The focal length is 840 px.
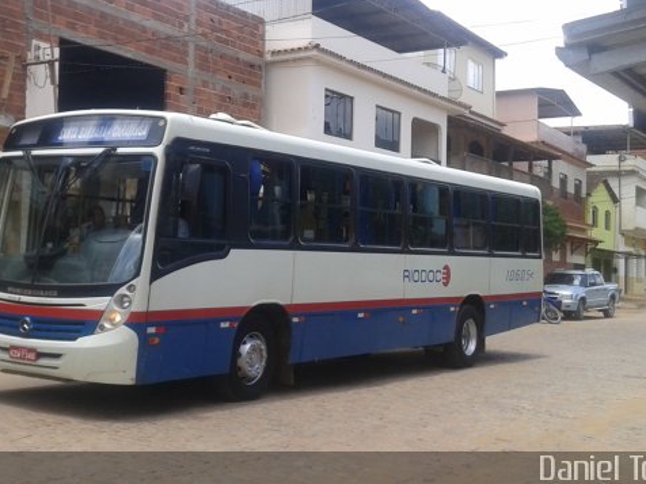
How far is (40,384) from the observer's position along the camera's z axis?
32.3 feet

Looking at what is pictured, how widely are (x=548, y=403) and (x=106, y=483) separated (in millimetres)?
6078

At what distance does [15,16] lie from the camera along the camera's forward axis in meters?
15.8

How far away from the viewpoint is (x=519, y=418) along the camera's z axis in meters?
9.05

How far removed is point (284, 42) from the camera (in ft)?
78.8

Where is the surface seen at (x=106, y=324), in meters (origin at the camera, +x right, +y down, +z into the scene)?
(-1.99, 0.76, 7.69)

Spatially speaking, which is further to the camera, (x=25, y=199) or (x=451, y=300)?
(x=451, y=300)

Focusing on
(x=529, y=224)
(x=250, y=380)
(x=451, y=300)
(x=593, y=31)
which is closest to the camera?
(x=593, y=31)

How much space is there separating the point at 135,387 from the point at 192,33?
12302mm

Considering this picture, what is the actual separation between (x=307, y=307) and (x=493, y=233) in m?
5.40

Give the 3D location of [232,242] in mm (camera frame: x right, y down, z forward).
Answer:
(-948, 0, 8785)

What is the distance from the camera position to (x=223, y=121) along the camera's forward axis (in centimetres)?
928

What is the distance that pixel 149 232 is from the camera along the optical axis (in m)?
7.86

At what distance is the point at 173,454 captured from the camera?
6654 mm

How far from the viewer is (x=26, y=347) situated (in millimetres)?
7973

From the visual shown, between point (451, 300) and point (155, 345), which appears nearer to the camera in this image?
point (155, 345)

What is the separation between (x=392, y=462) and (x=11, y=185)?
15.8ft

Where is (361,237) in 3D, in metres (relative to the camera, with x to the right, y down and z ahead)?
(0.50, -0.05, 10.91)

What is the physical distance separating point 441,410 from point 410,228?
3.31 meters

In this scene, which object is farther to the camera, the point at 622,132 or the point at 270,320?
the point at 622,132

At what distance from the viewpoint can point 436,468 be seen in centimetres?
670

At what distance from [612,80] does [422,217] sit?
18.3 feet

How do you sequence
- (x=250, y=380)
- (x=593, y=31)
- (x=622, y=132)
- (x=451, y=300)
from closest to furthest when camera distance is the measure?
1. (x=593, y=31)
2. (x=250, y=380)
3. (x=451, y=300)
4. (x=622, y=132)
